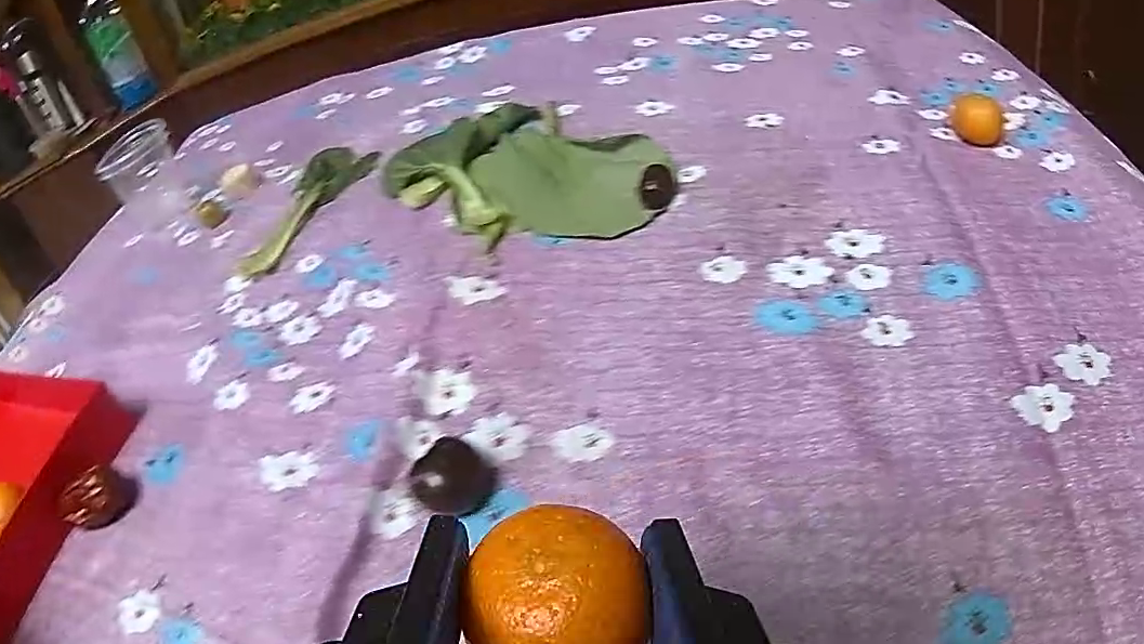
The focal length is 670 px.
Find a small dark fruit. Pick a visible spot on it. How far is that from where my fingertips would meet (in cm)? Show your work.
Where the fingertips would meet: at (552, 546), depth ≈ 12.9 cm
Small dark fruit: at (451, 477), depth ≈ 22.2 cm
Ahead = object depth − fingertip depth = 22.2 − 12.9 = 9.3 cm
Right of the fingertips ≈ -3.3 cm
Down from the fingertips ≈ 0.2 cm
Straight-line distance = √(ahead² + right² + down²) = √(9.3² + (-3.3)² + 0.2²) = 9.9 cm
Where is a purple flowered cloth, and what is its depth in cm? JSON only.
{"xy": [945, 399], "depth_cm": 21.0}
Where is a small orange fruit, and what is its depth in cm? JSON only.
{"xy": [975, 116], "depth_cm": 30.9}
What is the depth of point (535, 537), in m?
0.104
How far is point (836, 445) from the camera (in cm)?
21.1
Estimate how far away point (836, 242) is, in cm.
28.6
